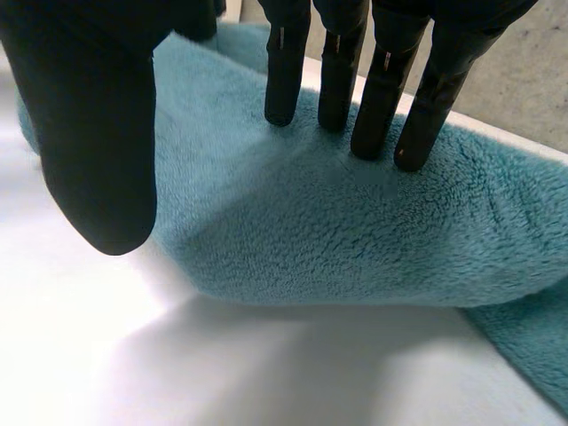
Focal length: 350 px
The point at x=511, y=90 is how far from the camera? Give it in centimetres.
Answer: 60.9 centimetres.
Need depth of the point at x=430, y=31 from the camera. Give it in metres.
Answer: 0.664 metres.
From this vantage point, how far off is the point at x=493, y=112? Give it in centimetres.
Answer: 63.7 centimetres.
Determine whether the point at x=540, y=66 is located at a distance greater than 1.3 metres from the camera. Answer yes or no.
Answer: No.
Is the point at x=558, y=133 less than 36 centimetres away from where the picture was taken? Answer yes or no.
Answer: No.
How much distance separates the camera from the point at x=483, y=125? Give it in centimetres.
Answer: 63.6 centimetres.
